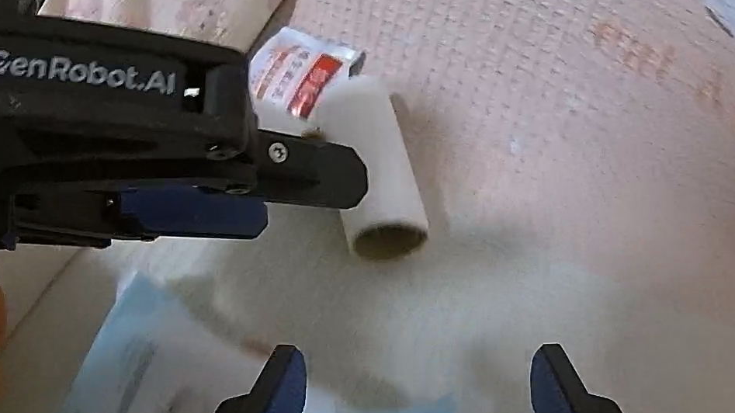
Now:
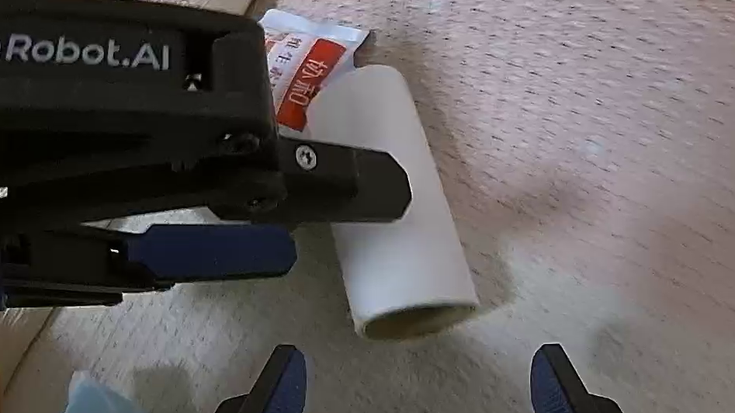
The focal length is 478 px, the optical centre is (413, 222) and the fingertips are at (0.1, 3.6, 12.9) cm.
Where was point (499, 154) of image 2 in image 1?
[447, 145]
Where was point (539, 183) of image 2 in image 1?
[474, 166]
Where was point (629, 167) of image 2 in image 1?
[538, 158]
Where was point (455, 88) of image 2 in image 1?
[420, 97]
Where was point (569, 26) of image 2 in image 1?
[503, 59]
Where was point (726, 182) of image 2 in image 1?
[610, 171]
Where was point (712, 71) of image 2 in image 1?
[601, 93]
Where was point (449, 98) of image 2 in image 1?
[415, 105]
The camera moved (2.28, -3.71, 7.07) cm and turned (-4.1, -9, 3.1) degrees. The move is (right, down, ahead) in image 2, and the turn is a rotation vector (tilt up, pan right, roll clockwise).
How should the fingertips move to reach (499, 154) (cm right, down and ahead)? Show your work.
In image 1: (447, 145)
Lens distortion: small
With the camera's turn undone = (447, 145) rotated by (4.1, 9, -3.1) degrees = (520, 103)
Shift in y = 103 − 154 = -51 px
Pixels from centre = 103 − 222 = -119 px
Depth = (focal length × move down − pixels from centre × move ahead) ÷ shift = (478 × (-3.71) − (-119) × 7.07) ÷ (-51) = (-1773.38 − (-841.33)) ÷ (-51) = -932.05 ÷ (-51) = 18.3 cm
Right of the camera = (x − centre x) × depth ÷ focal length = (499 − 413) × 18.3 ÷ 478 = 3.3 cm
Down from the camera = (y − centre y) × depth ÷ focal length = (154 − 222) × 18.3 ÷ 478 = -2.6 cm
Offset = (right, down, depth) − fingertips = (3.3, -2.6, 18.3) − (0.1, 3.6, 12.9) = (3.2, -6.2, 5.4) cm
Would closing now pinch that exact spot? no
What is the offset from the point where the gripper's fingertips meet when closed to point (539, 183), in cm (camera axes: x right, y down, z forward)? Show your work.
In image 1: (474, 166)
Lens distortion: small
With the camera's turn undone = (474, 166) rotated by (4.1, 9, -3.1) degrees = (549, 123)
Shift in y = 123 − 183 = -60 px
Pixels from centre = 123 − 222 = -99 px
Depth = (focal length × move down − pixels from centre × move ahead) ÷ shift = (478 × (-3.71) − (-99) × 7.07) ÷ (-60) = (-1773.38 − (-699.93)) ÷ (-60) = -1073.45 ÷ (-60) = 17.9 cm
Right of the camera = (x − centre x) × depth ÷ focal length = (539 − 413) × 17.9 ÷ 478 = 4.7 cm
Down from the camera = (y − centre y) × depth ÷ focal length = (183 − 222) × 17.9 ÷ 478 = -1.5 cm
Offset = (right, down, depth) − fingertips = (4.7, -1.5, 17.9) − (0.1, 3.6, 12.9) = (4.6, -5.1, 5.0) cm
Would closing now pinch that exact spot? no
